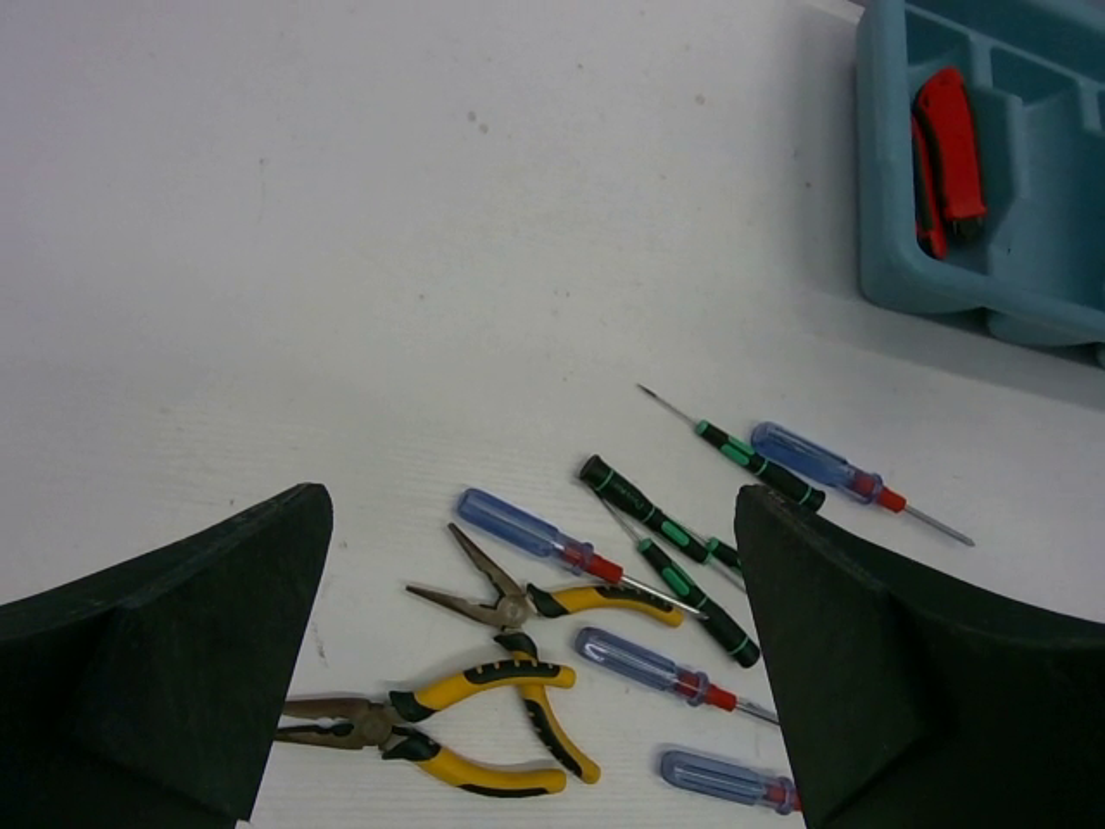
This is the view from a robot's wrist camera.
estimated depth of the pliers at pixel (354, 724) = 331 millimeters
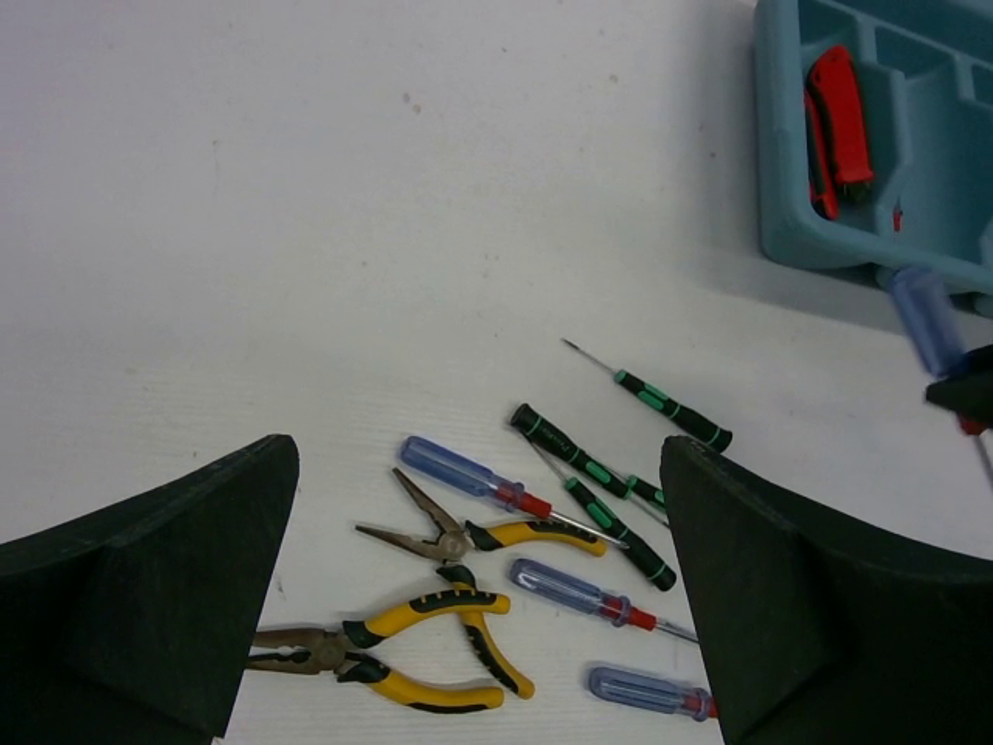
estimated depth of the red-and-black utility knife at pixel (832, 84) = 525 millimeters
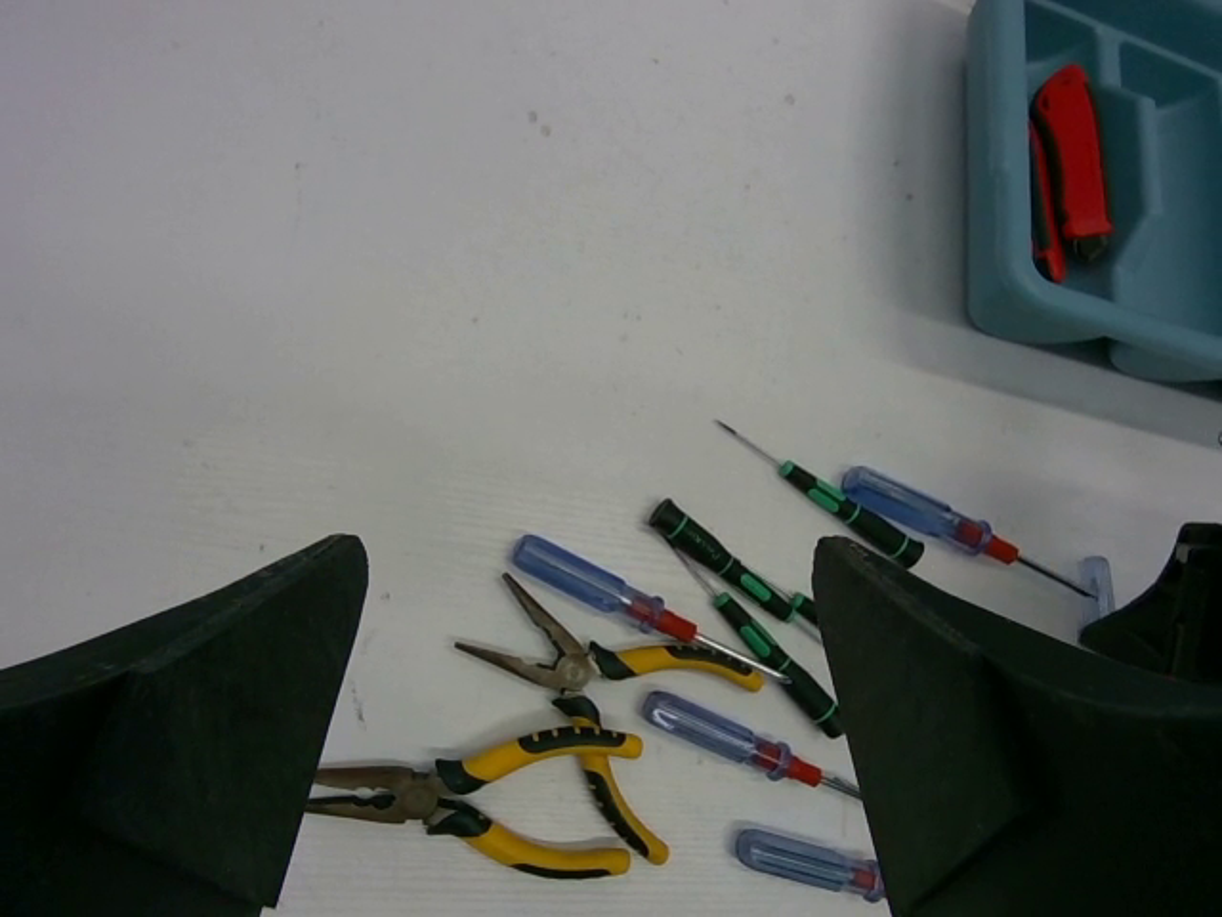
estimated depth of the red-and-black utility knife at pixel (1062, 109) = 518 millimeters
